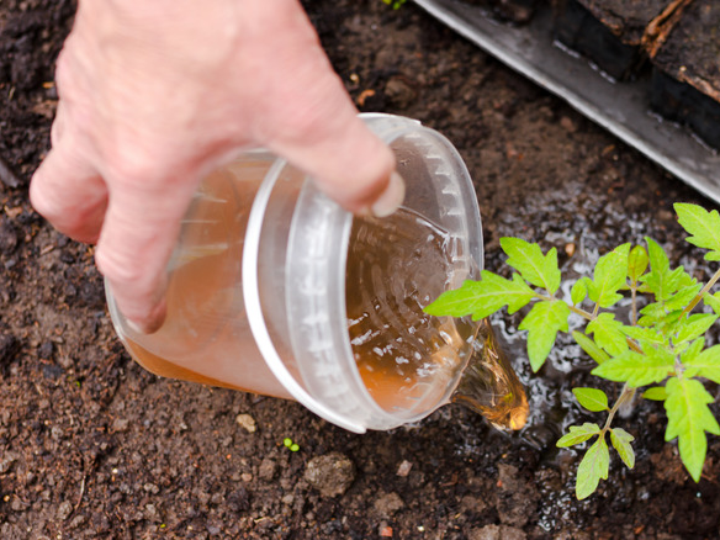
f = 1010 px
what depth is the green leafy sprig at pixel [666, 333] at 432 mm
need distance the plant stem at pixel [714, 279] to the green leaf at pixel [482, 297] 104 mm
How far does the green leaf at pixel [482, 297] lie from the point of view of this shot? 404 mm
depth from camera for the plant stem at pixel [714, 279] 432 mm
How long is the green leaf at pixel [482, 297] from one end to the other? 43 mm
